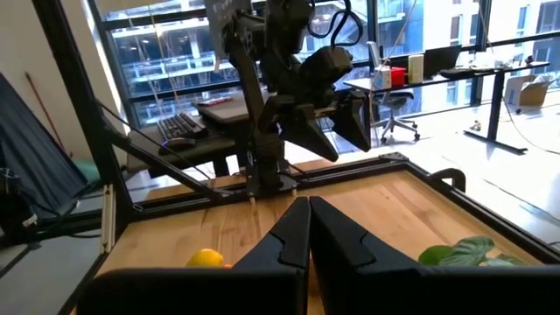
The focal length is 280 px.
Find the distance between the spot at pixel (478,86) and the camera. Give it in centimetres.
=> 372.2 centimetres
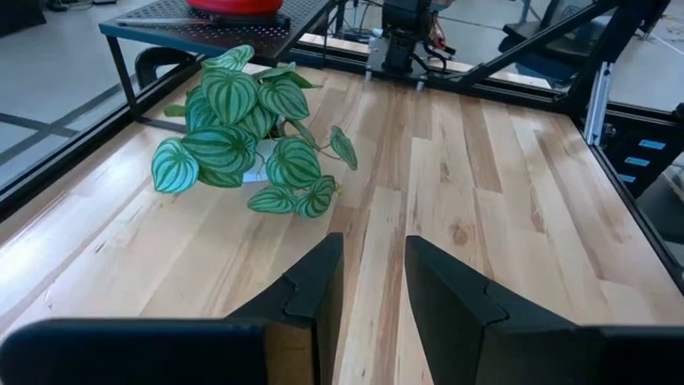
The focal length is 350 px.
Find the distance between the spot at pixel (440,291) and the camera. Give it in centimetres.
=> 7.6 centimetres
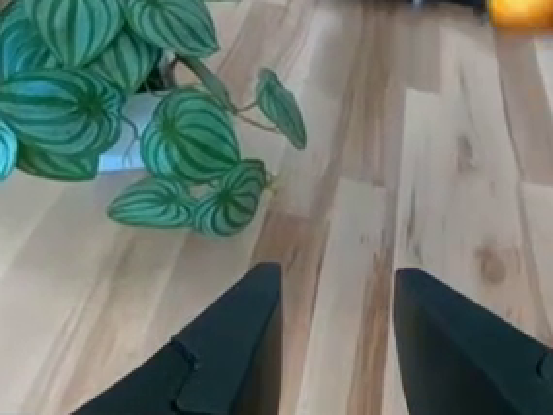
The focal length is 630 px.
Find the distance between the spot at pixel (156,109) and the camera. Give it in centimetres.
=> 35.3 centimetres
